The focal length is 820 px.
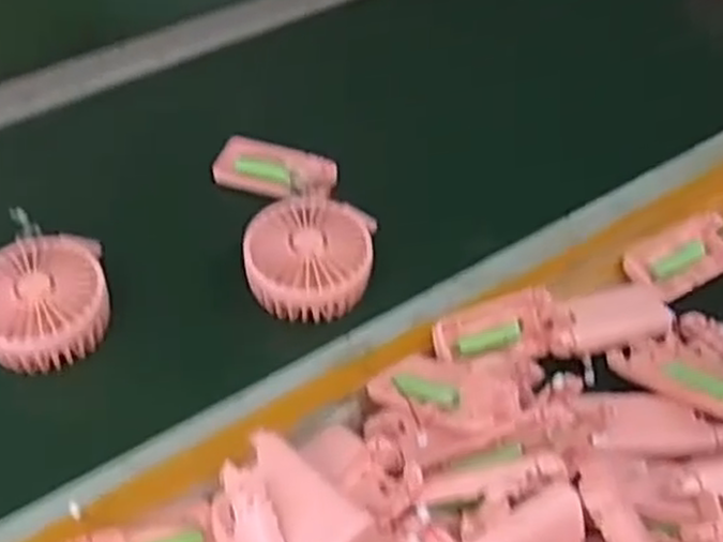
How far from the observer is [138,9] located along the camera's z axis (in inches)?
39.66

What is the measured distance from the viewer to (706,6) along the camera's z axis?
0.91m

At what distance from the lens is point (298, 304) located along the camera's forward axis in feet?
1.79

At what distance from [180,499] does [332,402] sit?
0.11 m

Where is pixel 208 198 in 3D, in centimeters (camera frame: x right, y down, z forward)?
(-12.6, -5.9, 65.2)

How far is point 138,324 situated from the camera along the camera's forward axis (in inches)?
25.37

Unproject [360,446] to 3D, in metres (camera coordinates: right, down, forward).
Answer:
(-0.002, 0.098, 0.461)

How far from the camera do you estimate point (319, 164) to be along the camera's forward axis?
64.7cm

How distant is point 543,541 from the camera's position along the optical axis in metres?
0.42

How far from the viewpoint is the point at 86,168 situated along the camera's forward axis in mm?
631

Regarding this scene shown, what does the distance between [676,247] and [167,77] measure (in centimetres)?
43.3

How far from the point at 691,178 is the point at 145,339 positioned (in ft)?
1.48

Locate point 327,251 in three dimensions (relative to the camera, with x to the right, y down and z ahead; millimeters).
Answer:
(-26, -14, 561)

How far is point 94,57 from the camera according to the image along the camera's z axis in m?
0.75

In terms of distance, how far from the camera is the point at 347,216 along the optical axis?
58.0 cm

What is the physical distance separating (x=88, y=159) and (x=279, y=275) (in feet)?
0.67
